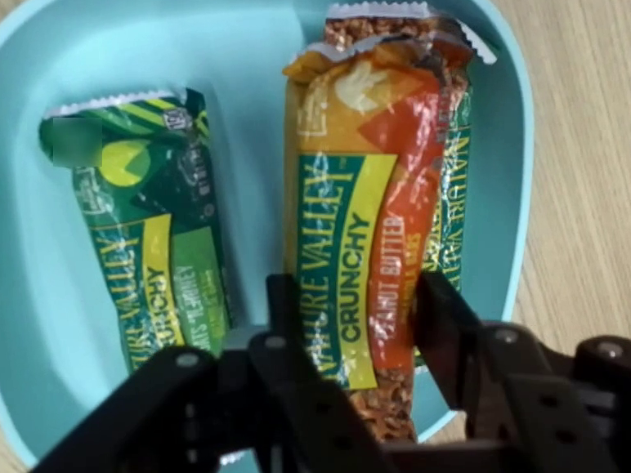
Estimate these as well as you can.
> distance from camera to the orange peanut butter granola bar at (x=364, y=196) (centimetres)? Number only.
14.8
> How far away does the point at (x=123, y=314) sit from the point where this was shot (centimetres)? Number only.
17.6
> What is the distance between the camera and the green-wrapped bar at (x=458, y=172) (centimetres)? Number only.
20.3
> Report the point-to-point distance between the point at (x=123, y=314) and the point at (x=77, y=31). In centimetres, please. Number only.
8.5
> Let me know whether the point at (x=77, y=31) is farther from the camera than 40 cm.
No.
> Estimate the camera's range to the point at (x=17, y=59). In centimetres, please. Number only.
15.5
> The point at (x=379, y=142) or the point at (x=419, y=453): which one is nearer the camera?
point at (x=419, y=453)
> What's the range from the camera to the point at (x=555, y=59) (centimetres)? Number only.
23.9
